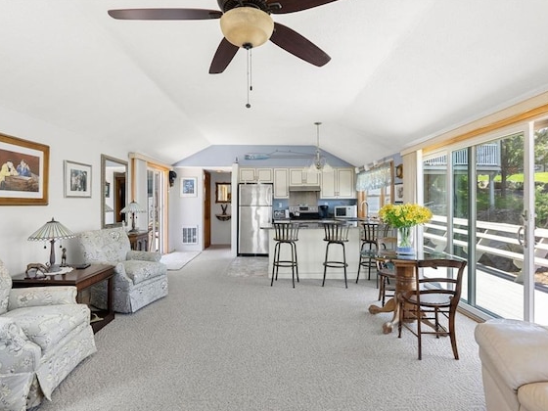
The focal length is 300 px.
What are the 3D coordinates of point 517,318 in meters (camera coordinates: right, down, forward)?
(2.36, 1.10, 2.85)

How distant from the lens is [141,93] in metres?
3.62

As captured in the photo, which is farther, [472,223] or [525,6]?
[472,223]

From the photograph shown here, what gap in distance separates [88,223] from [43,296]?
77.8 inches

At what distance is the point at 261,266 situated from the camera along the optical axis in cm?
587

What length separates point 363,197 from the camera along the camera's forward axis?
713 centimetres

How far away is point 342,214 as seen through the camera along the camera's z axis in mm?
6997

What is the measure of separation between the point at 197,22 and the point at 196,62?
0.67 metres

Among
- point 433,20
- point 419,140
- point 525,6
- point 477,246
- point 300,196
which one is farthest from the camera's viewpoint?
point 300,196

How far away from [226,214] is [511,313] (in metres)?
6.98

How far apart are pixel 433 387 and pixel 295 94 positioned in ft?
10.9

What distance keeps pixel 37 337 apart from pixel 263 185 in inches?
216

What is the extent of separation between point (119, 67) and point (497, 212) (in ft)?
13.5

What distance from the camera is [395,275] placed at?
2.95m

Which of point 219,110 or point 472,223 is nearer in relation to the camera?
point 472,223

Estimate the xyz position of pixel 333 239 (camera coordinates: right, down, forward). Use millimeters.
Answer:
(928, 526, 4631)

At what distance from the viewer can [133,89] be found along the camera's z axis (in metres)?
3.46

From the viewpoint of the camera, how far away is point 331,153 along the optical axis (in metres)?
7.29

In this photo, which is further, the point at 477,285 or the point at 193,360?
the point at 477,285

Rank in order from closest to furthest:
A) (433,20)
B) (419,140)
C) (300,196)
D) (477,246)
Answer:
(433,20) < (477,246) < (419,140) < (300,196)

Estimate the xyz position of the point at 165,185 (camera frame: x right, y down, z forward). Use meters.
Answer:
(-2.57, -0.48, 7.13)

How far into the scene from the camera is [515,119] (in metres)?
2.66

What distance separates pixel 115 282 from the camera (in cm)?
341
